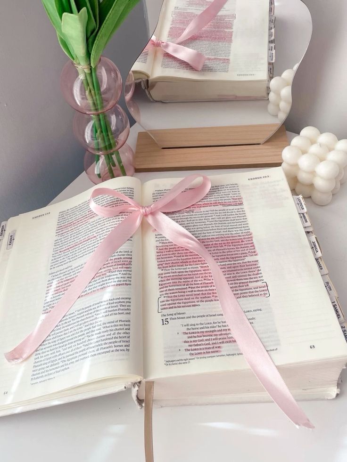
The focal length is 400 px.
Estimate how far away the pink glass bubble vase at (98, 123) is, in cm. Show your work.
Opposite edges: (70, 61), (99, 183)
Real size ≈ 20.2 cm
Size in pixels = √((99 - 70)² + (183 - 61)²) = 125 px
Depth = focal length · real size / size in pixels = 400 · 20.2 / 125 = 64.6 cm
